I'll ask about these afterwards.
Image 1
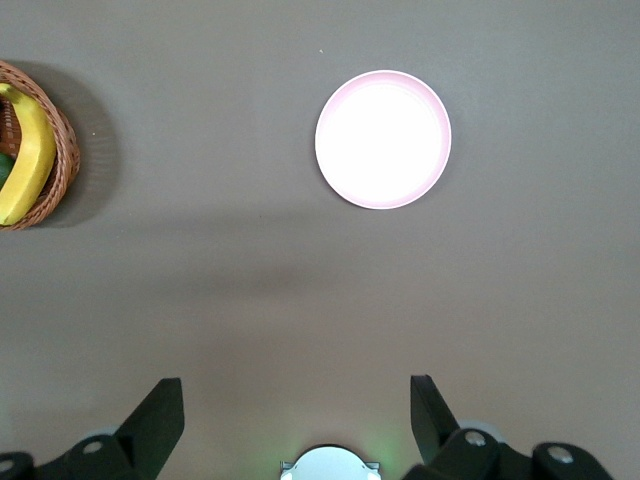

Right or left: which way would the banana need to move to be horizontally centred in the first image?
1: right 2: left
1

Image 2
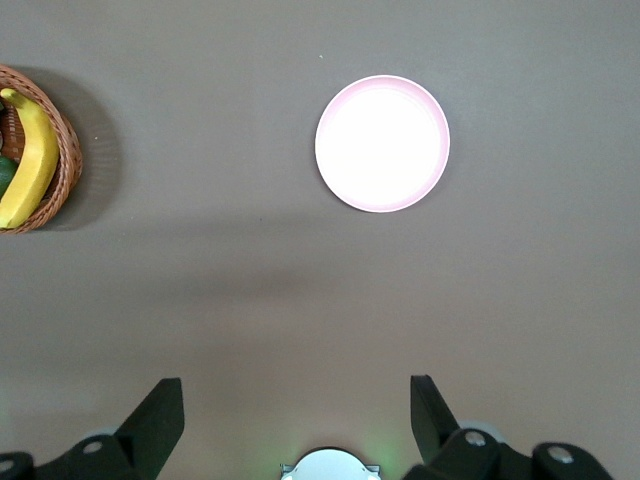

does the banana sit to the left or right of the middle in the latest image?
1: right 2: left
2

